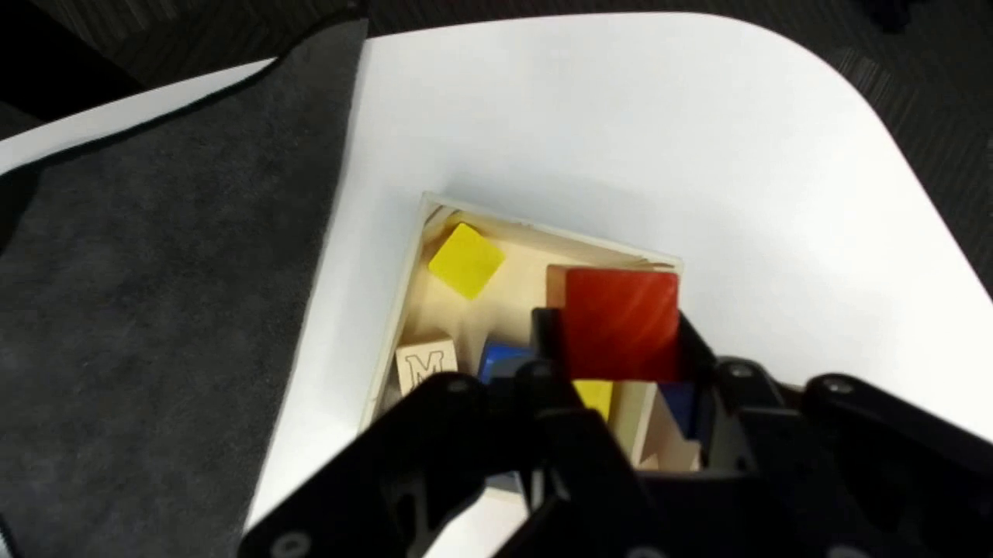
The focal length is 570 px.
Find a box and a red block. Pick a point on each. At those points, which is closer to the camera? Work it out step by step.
Box: pixel (432, 312), depth ≈ 32.3 cm
Red block: pixel (618, 304), depth ≈ 15.2 cm
Depths: 15.2 < 32.3
Closer: red block
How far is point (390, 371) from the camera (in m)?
0.291
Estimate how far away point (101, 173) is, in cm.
30.7
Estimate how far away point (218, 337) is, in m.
0.302
